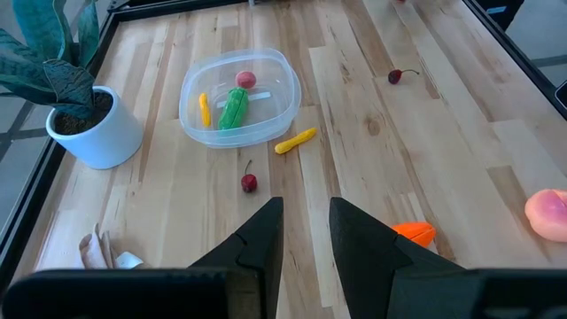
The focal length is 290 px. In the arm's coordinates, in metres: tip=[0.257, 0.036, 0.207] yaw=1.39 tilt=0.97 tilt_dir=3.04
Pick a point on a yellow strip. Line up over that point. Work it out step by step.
Yellow strip: pixel (294, 140)
Going straight down, the gripper lands at: (322, 308)
Gap right in the image ≈ -0.023 m
Gap up in the image ≈ 0.209 m
Image right, in the arm's axes = (cos(yaw), sin(yaw)) = (cos(1.39), sin(1.39)) = (0.180, 0.984)
Image up, in the arm's axes = (-sin(yaw), cos(yaw)) = (-0.984, 0.180)
Move = gap right × image right + gap up × image up = -0.023 × (0.180, 0.984) + 0.209 × (-0.984, 0.180) = (-0.210, 0.015) m
Goal = tip + move = (0.257, 0.036) + (-0.210, 0.015) = (0.047, 0.051) m
Distance to move = √((-0.210)² + 0.015²) = 0.211 m
Lined up to begin with (within 0.02 m)? 0.211 ≥ 0.02, so no
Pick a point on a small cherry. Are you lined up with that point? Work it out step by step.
Small cherry: pixel (250, 181)
Going straight down, the gripper lands at: (322, 308)
Gap right in the image ≈ -0.080 m
Gap up in the image ≈ 0.145 m
Image right, in the arm's axes = (cos(yaw), sin(yaw)) = (cos(1.39), sin(1.39)) = (0.180, 0.984)
Image up, in the arm's axes = (-sin(yaw), cos(yaw)) = (-0.984, 0.180)
Move = gap right × image right + gap up × image up = -0.080 × (0.180, 0.984) + 0.145 × (-0.984, 0.180) = (-0.157, -0.053) m
Goal = tip + move = (0.257, 0.036) + (-0.157, -0.053) = (0.100, -0.017) m
Distance to move = √((-0.157)² + (-0.053)²) = 0.166 m
Lined up (within 0.02 m)? 0.166 ≥ 0.02, so no
